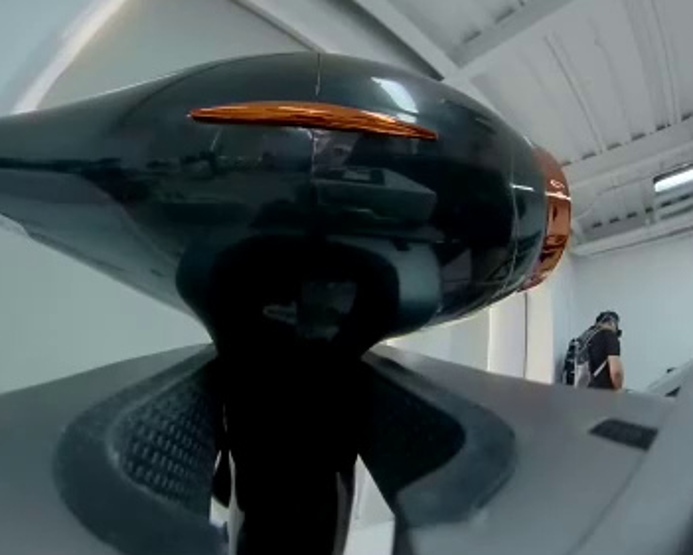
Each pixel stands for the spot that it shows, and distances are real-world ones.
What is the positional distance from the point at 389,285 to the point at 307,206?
0.029 m

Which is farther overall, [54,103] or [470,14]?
[470,14]

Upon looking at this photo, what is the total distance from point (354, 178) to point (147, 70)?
1.047 m

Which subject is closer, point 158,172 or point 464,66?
point 158,172

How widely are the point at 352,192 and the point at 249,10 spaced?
144.4cm

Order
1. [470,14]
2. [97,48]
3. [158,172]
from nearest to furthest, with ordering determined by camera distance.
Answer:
[158,172], [97,48], [470,14]

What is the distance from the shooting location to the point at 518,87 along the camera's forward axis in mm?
1575

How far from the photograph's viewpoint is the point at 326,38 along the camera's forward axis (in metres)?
1.098

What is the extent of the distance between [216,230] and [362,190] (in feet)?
0.110

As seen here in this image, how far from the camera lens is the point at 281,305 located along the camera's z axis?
73 mm

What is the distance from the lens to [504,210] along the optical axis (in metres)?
0.075

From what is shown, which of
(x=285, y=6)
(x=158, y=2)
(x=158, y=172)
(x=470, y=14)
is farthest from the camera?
(x=470, y=14)

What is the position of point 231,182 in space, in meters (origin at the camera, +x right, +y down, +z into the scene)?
(-0.024, -0.019, 0.056)

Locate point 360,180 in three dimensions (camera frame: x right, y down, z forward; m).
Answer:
(0.003, -0.021, 0.063)

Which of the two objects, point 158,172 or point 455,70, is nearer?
point 158,172

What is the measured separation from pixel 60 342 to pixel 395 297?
2.758 feet

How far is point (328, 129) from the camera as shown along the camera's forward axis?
0.192 feet

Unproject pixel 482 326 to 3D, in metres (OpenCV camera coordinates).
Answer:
(0.862, 0.331, 1.930)

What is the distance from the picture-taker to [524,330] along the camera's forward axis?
2240mm

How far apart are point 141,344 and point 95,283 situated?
0.198 meters

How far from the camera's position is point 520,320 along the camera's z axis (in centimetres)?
221.4

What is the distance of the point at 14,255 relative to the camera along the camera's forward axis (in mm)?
449

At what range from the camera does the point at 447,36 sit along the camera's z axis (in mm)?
1329
